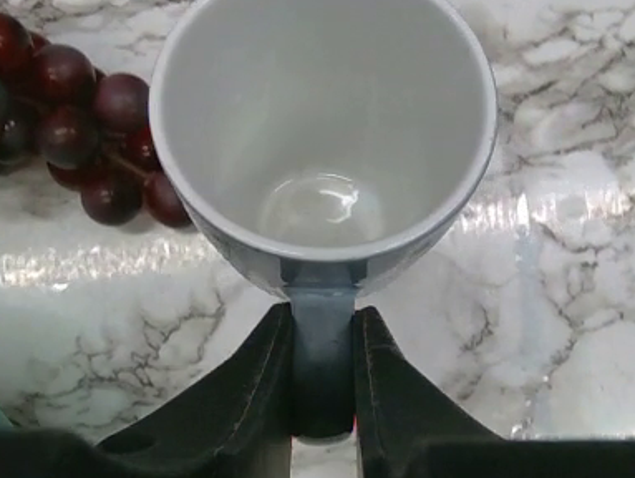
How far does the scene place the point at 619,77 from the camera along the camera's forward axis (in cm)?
26.3

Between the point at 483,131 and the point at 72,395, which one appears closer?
the point at 483,131

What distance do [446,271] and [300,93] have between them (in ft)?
0.407

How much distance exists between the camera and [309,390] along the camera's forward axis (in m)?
0.136

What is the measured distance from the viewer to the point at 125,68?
25.3cm

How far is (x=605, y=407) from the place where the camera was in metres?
0.250

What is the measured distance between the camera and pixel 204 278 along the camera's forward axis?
0.247 m

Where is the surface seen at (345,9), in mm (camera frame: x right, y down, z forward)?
(6, -47, 132)

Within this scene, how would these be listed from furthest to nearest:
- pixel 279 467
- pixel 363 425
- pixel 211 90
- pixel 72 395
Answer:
pixel 72 395 > pixel 211 90 > pixel 279 467 > pixel 363 425

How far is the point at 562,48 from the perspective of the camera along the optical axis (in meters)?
0.263

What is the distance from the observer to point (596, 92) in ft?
0.858

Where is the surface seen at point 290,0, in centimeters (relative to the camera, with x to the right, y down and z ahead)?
(-0.5, -4.7, 12.7)

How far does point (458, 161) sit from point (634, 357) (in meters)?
0.167

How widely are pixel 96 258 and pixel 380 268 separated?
0.154 meters

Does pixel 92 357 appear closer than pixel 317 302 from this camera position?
No

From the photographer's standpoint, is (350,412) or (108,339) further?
(108,339)

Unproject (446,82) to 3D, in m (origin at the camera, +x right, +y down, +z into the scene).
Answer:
(0.027, -0.033, 0.135)

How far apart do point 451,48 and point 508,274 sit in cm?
14.2

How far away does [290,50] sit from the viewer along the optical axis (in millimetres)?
138

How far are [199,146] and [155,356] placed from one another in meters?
0.133

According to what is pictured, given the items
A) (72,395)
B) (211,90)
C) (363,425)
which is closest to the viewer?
(363,425)

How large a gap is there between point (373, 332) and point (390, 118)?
2.22 inches

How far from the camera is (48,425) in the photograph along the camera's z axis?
240 mm
